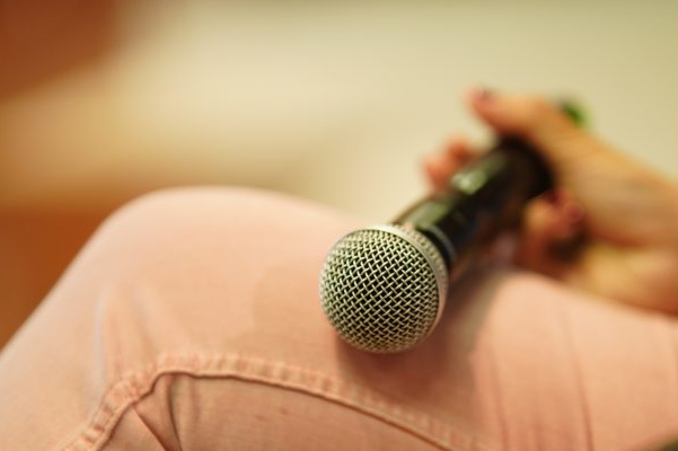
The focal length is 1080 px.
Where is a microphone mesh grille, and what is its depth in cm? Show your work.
Position in the image: (384, 288)
Endpoints: (353, 344), (414, 231)
Size in the image = sqrt((414 - 353)**2 + (344 - 231)**2) = 128 px
Real size ~ 4.9 cm
Distance = focal length * real size / size in the image = 1080 * 4.9 / 128 = 41.3 cm
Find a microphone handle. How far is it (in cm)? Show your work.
Position in the image: (480, 201)
Endpoints: (429, 238), (539, 156)
Size in the image = sqrt((539 - 429)**2 + (238 - 156)**2) = 137 px
Real size ~ 6.6 cm
Distance = focal length * real size / size in the image = 1080 * 6.6 / 137 = 52.0 cm
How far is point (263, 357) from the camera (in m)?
0.430
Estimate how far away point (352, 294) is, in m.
0.412
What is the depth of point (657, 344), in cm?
49.1
